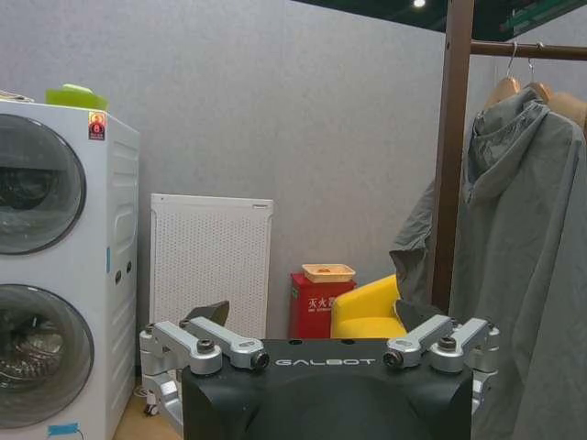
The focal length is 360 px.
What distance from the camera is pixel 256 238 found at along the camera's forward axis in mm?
1735

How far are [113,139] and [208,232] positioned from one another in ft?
1.839

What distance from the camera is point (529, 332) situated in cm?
49.2

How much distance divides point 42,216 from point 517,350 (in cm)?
141.4

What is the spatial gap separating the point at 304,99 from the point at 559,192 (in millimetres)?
1830

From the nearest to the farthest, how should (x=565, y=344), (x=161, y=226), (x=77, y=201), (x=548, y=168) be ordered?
(x=565, y=344) < (x=548, y=168) < (x=77, y=201) < (x=161, y=226)

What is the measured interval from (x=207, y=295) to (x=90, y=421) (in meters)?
0.653

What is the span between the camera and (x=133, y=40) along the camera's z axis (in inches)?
72.95

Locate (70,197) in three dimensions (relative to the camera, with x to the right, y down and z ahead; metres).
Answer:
(-0.782, -0.101, 1.242)

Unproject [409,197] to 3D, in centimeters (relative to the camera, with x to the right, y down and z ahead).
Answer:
(76.1, -19.2, 239.8)

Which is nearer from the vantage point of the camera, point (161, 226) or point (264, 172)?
point (161, 226)

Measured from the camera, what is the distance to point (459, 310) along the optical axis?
2.430 ft

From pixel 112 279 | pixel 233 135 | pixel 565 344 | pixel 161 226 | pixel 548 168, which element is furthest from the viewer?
pixel 233 135

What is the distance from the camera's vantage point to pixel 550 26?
6.820 ft

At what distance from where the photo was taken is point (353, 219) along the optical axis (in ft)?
7.575

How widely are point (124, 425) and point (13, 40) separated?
6.168 feet

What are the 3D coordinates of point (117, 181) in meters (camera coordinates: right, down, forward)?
(-0.701, -0.176, 1.417)

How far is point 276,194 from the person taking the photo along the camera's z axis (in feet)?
7.058

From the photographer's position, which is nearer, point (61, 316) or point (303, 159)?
point (61, 316)

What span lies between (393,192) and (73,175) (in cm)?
181.5

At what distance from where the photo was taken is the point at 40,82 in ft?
5.777

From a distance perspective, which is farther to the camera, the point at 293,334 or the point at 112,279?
the point at 293,334

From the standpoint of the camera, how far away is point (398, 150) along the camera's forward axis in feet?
7.703
